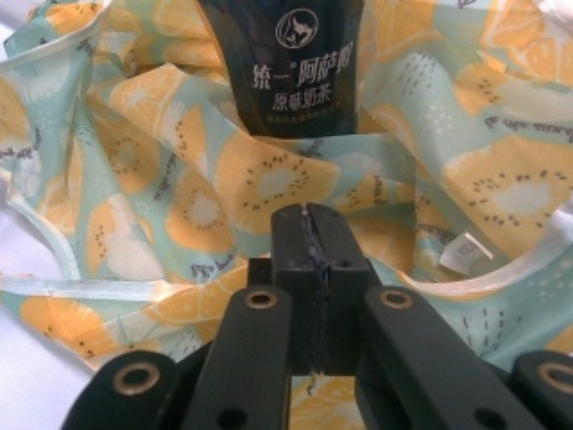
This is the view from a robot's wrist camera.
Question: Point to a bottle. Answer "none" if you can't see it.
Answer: <299, 61>

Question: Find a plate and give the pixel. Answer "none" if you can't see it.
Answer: none

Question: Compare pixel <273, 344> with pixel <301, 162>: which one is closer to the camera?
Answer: pixel <273, 344>

